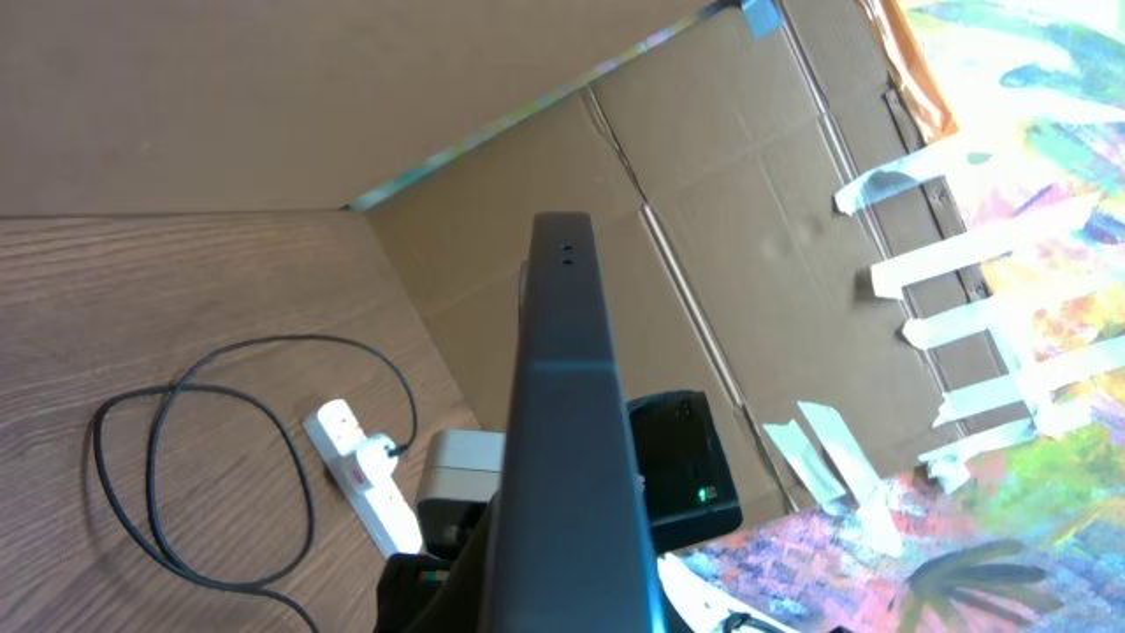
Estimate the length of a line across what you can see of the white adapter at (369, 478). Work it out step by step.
Actual size ≈ 6.5 cm
Edges: (345, 494), (396, 462)
Apparent size = √((396 − 345)² + (494 − 462)²) = 60 px
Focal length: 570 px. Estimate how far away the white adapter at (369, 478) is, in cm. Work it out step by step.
Depth = focal length × actual size / apparent size = 570 × 6.5 / 60 = 61.8 cm
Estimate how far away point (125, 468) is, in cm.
44.0
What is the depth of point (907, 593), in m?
0.999
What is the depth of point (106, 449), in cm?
43.2
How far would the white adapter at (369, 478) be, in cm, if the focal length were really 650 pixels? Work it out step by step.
Depth = focal length × actual size / apparent size = 650 × 6.5 / 60 = 70.4 cm
